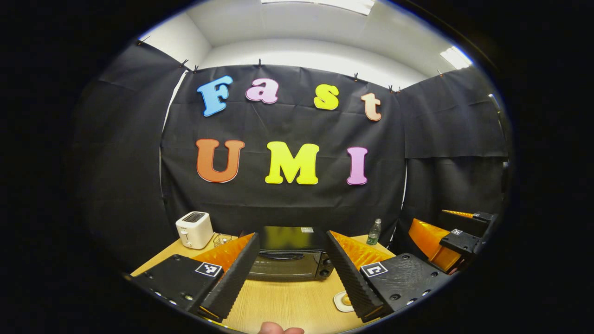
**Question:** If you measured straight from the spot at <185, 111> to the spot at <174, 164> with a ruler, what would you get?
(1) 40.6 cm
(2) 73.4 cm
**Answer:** 1

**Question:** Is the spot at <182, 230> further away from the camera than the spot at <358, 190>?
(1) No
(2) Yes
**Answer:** 1

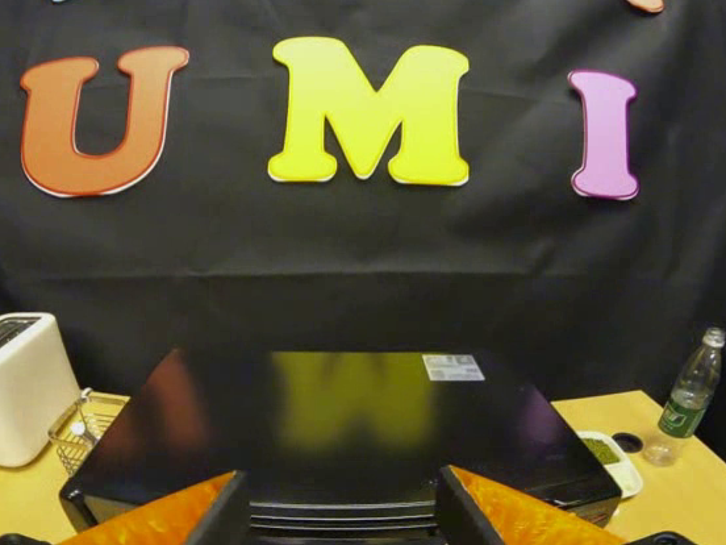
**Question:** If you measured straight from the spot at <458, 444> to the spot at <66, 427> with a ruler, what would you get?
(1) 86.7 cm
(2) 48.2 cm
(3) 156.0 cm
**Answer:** 2

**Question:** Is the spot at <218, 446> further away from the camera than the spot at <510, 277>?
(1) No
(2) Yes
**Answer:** 1

